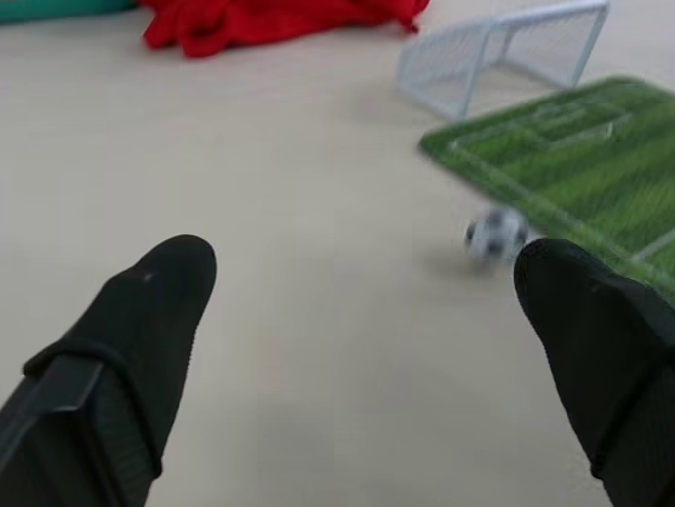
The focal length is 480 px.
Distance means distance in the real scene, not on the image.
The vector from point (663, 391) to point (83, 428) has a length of 7.7 centimetres.
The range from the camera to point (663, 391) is 6.4 centimetres.
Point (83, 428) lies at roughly 6.1 centimetres from the camera.
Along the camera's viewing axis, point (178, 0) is 36.0 centimetres out.
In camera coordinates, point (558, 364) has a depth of 8.8 centimetres.
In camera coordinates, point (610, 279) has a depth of 7.9 centimetres.
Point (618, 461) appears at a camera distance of 7.1 centimetres.
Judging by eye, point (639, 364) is 6.7 centimetres from the camera.
